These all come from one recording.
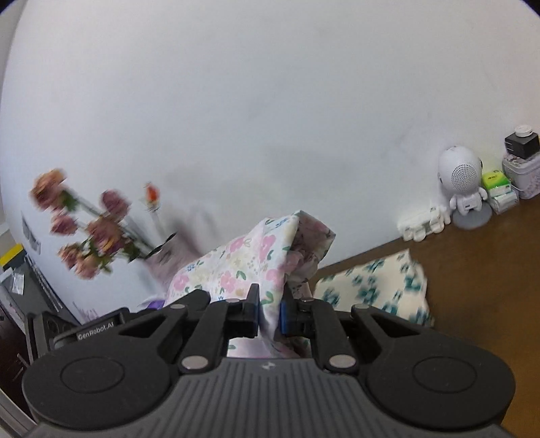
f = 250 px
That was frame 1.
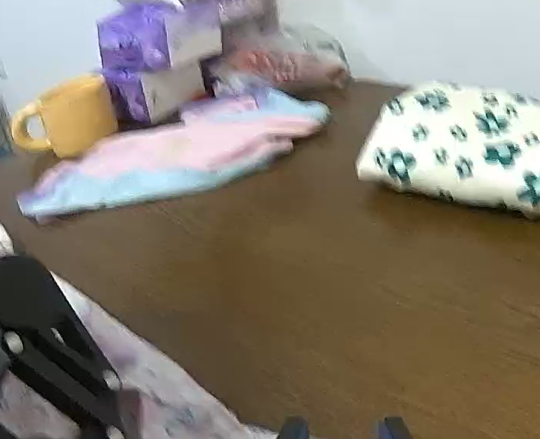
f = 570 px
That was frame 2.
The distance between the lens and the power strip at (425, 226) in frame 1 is 0.399 metres.
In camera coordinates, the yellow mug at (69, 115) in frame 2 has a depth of 0.675 metres.
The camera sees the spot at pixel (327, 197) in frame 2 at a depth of 0.484 metres.
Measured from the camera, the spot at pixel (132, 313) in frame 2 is 0.395 metres away.
